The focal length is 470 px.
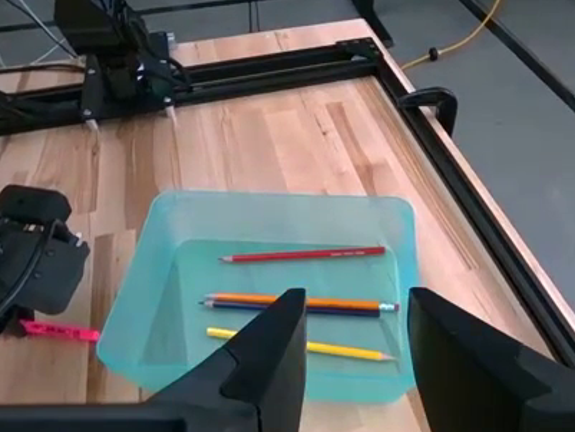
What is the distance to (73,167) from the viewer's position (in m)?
0.61

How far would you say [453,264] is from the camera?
1.558 ft

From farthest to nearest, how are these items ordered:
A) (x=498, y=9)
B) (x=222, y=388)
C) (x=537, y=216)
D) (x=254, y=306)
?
(x=498, y=9), (x=537, y=216), (x=254, y=306), (x=222, y=388)

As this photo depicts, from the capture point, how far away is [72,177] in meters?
0.60

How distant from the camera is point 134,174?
600mm

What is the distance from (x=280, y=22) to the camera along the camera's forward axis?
8.454ft

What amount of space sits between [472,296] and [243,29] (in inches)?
93.83

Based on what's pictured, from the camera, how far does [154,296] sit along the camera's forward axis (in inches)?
17.95

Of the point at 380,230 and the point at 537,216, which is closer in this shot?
the point at 380,230

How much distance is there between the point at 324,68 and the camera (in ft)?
2.38

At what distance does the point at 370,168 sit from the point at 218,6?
249.4cm

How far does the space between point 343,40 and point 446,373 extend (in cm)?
75.7

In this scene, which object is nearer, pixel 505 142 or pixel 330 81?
pixel 330 81

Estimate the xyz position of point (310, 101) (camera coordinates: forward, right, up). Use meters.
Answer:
(0.687, 0.035, 0.168)

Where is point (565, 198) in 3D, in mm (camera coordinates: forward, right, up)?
(1670, 1041, 65)

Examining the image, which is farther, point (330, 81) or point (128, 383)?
point (330, 81)

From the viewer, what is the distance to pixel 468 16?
2.63 m

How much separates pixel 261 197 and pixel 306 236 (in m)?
0.07

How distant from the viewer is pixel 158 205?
0.47 meters

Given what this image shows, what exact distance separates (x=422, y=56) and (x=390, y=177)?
203.3cm

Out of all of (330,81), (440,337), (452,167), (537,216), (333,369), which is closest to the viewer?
(440,337)

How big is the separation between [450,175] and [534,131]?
65.38 inches

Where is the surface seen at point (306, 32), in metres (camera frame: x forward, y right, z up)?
(0.820, 0.034, 0.320)
